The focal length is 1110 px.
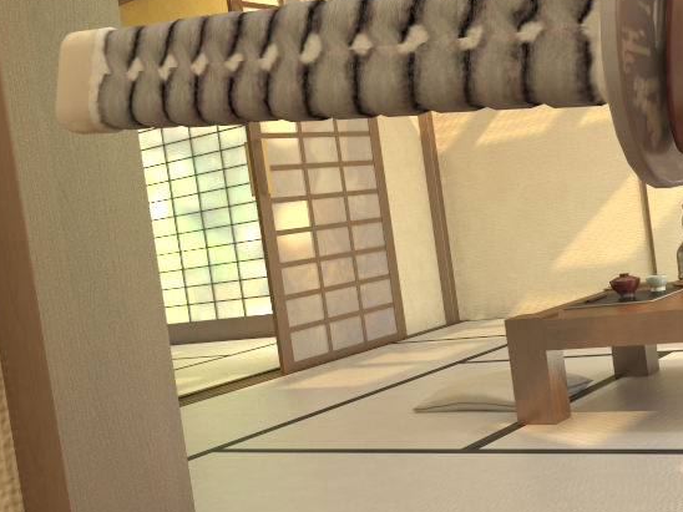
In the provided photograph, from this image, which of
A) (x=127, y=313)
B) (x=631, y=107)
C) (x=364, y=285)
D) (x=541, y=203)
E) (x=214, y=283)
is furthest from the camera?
(x=214, y=283)

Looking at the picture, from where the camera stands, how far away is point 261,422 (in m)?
4.42

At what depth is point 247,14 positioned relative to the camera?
0.39m

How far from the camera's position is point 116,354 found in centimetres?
120

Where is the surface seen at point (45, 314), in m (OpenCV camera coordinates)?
(-0.31, 0.06, 1.12)

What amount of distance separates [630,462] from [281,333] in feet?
10.7

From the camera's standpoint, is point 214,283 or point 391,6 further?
point 214,283

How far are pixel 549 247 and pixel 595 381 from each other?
124 inches

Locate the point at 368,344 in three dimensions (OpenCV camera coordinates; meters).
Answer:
(0.16, 0.54, 6.74)

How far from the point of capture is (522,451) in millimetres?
3261

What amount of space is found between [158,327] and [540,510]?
1.58 meters

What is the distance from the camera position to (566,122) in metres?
7.29

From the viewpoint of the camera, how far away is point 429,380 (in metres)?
5.00

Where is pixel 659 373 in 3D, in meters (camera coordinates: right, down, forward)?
(1.21, 0.45, 4.36)

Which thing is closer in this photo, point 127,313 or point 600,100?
point 600,100

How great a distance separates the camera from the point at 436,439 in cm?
361

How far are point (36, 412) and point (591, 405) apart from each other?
2990mm

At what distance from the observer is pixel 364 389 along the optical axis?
5.00 m

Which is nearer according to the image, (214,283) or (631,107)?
(631,107)

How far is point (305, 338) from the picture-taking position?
6.24 m

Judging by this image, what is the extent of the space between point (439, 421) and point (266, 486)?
35.8 inches

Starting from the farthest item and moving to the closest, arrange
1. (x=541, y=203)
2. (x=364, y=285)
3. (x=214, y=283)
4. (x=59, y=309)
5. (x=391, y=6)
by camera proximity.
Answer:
(x=214, y=283) → (x=541, y=203) → (x=364, y=285) → (x=59, y=309) → (x=391, y=6)

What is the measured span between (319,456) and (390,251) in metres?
3.59
